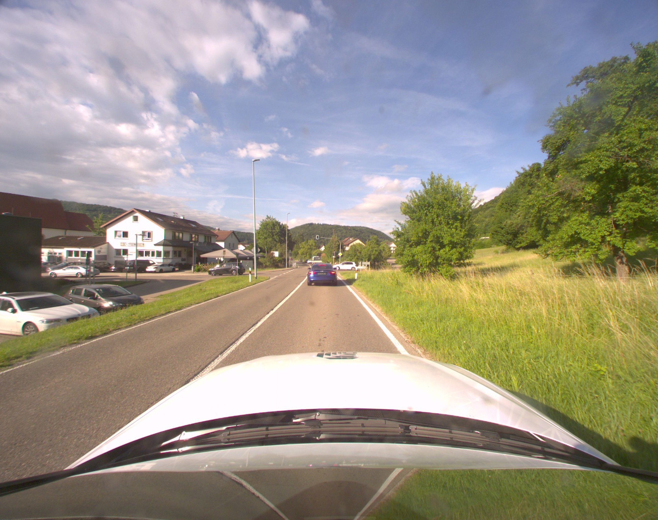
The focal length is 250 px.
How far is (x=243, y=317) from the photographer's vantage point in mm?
6751

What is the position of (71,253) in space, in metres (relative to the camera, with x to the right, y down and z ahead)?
(-42.76, -0.77, 40.15)

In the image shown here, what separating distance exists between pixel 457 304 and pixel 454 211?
313 inches

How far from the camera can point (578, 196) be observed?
1090cm

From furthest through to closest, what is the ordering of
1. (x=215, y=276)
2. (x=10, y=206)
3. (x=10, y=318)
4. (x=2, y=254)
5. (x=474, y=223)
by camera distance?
(x=10, y=206), (x=215, y=276), (x=2, y=254), (x=474, y=223), (x=10, y=318)

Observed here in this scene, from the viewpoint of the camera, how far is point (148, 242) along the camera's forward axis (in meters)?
41.1

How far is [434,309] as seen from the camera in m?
6.72

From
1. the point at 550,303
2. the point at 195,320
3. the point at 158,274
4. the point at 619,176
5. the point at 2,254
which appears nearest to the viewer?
the point at 195,320

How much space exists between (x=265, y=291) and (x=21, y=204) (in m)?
72.0

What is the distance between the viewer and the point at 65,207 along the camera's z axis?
55.5 metres

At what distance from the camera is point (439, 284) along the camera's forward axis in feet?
38.1

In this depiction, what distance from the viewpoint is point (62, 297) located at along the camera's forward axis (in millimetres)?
10569

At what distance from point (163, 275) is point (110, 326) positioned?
110 ft

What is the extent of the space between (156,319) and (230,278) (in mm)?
18779

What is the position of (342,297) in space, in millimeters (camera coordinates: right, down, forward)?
(360, 1590, 10063)

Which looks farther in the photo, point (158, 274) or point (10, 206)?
point (10, 206)

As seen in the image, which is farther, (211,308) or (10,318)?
(10,318)

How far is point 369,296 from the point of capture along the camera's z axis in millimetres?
9847

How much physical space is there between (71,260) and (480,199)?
2242 inches

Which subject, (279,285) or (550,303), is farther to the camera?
(279,285)

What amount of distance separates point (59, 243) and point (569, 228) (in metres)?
63.9

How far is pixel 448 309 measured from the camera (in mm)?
6640

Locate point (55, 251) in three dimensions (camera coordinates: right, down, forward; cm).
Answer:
(-4522, -118, 4002)
